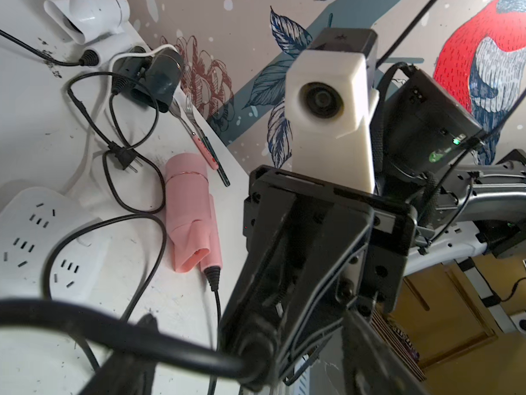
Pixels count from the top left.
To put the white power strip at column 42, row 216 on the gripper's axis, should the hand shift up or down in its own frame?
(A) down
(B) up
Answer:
A
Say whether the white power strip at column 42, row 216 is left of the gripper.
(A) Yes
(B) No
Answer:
A
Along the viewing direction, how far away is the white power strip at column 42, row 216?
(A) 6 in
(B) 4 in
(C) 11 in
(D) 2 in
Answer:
C
